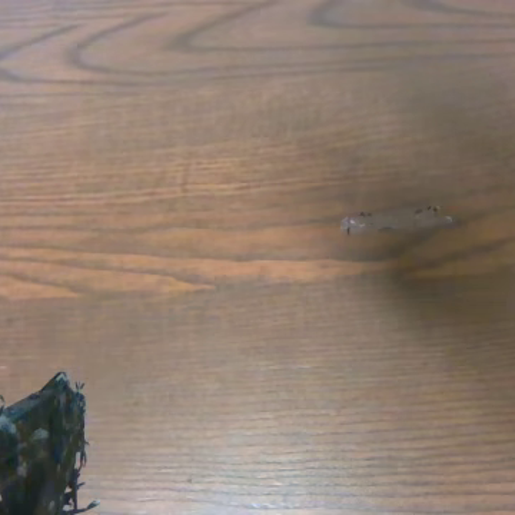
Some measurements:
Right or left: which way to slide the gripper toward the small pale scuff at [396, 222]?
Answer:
right
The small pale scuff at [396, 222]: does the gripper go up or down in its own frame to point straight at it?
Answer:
down
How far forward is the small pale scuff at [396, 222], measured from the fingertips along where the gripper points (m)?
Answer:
0.256
